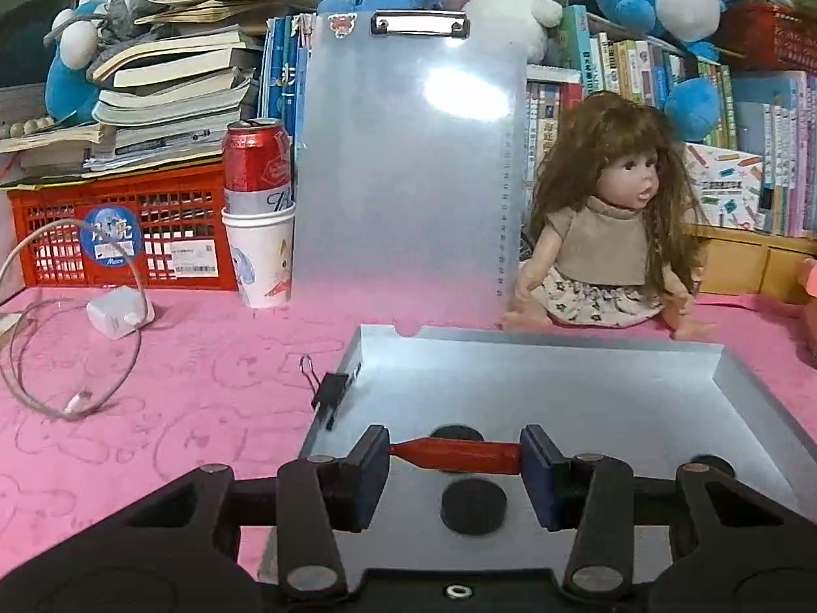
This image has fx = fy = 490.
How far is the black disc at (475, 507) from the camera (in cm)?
24.9
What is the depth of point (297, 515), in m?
0.075
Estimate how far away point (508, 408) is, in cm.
32.4
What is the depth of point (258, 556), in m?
0.201
